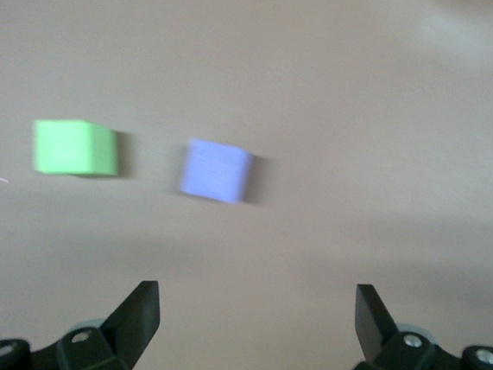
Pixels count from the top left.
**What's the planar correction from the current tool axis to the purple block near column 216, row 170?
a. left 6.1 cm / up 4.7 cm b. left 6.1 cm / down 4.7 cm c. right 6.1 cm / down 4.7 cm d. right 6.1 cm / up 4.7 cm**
a

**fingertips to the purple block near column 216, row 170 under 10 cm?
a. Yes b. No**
b

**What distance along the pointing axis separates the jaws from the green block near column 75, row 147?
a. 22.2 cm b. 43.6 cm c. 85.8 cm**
a

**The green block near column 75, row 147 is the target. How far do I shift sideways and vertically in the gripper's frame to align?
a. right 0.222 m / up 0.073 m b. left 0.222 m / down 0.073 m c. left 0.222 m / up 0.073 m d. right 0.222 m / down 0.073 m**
c

